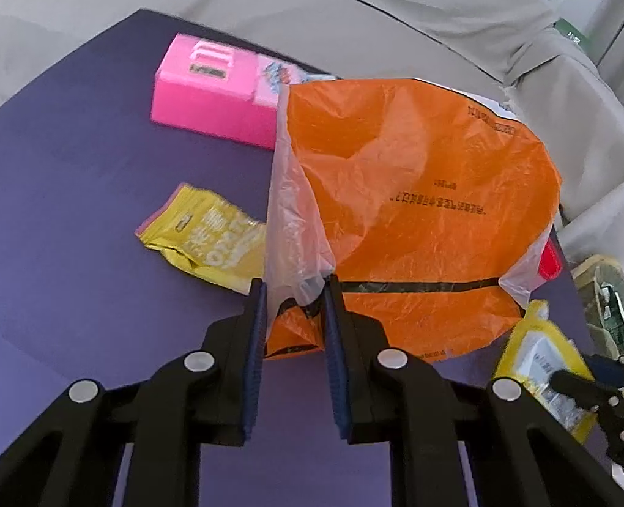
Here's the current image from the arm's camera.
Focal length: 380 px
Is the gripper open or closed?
Partly open
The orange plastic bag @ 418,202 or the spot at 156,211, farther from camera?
The spot at 156,211.
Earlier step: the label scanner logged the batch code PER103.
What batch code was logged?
The logged batch code was PER103.
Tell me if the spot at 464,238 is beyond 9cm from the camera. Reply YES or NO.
YES.
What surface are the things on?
They are on a flat, dark purple surface.
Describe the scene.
A black two-fingered gripper reaches over a flat surface toward a large orange and clear plastic bag. A bright pink box and yellow packets lie around the bag. Pale fabric is visible in the background.
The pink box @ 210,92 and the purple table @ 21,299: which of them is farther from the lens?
The pink box.
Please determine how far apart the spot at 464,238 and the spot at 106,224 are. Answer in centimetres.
18.7cm.
